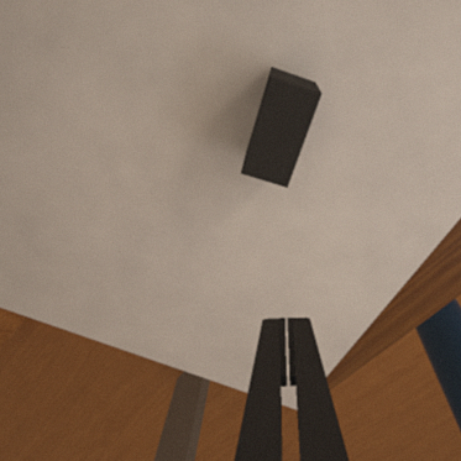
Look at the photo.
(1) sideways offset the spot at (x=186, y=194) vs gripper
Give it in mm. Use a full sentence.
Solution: The off-center distance of the spot at (x=186, y=194) from the gripper centerline is 84 millimetres to the left.
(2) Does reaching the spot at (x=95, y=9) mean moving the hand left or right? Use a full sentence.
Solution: From the hand's current position, the spot at (x=95, y=9) is to the left.
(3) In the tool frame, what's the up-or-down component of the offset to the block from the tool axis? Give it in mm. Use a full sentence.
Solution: In the tool frame, the up-or-down offset from the tool line to the block is 49 millimetres up.
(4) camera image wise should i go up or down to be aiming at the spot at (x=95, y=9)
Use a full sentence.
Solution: To point straight at the spot at (x=95, y=9), the robot's hand shifts in its camera picture up.
